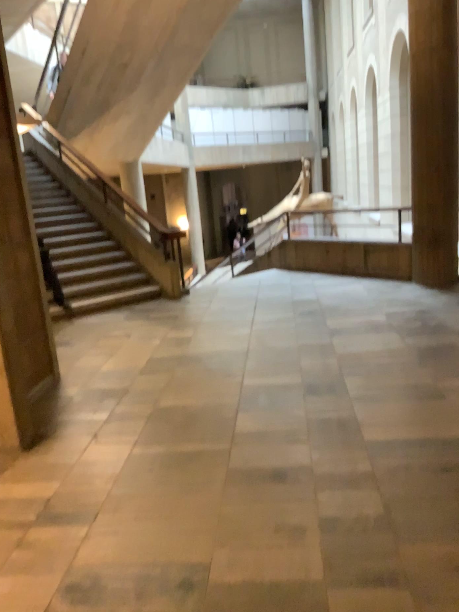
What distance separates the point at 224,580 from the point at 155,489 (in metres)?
0.78

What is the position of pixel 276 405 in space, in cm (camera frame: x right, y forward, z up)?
(33, 366, -68)

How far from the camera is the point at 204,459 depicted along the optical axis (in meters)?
3.03

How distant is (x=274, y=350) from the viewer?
15.8 feet

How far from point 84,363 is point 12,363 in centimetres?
162

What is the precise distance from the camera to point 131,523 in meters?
2.50

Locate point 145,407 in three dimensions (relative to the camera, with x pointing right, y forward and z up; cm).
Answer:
(-60, 380, -73)

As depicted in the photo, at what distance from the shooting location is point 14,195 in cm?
402

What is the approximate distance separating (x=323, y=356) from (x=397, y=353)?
610 mm

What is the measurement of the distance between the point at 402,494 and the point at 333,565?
1.96 ft

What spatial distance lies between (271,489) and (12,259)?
2.40m

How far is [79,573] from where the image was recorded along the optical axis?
87.0 inches

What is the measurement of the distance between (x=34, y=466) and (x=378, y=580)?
2007 mm

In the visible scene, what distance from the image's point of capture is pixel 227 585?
207 centimetres

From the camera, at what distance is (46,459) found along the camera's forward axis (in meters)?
3.17

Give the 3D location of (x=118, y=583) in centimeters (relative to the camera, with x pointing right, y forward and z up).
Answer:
(-44, 214, -111)

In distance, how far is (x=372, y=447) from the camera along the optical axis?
2.99 m

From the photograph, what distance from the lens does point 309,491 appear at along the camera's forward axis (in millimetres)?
2641
